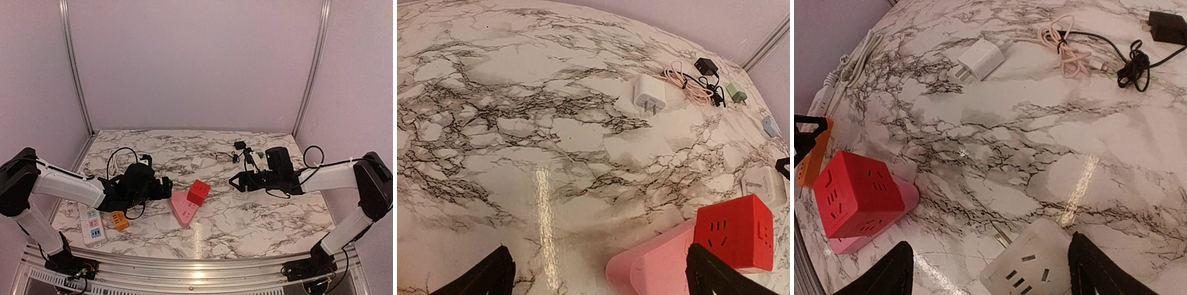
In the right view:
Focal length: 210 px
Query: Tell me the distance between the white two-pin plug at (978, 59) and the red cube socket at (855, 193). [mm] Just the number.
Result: 188
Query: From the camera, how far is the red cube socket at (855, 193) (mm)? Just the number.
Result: 136
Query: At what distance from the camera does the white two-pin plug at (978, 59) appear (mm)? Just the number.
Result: 232
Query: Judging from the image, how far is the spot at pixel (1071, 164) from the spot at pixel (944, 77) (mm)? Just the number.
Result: 206
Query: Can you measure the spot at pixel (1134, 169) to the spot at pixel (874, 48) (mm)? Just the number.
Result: 586
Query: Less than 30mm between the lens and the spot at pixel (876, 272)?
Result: no
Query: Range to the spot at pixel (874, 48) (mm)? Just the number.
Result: 460
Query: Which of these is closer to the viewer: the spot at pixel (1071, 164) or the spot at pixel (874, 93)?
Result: spot at pixel (1071, 164)
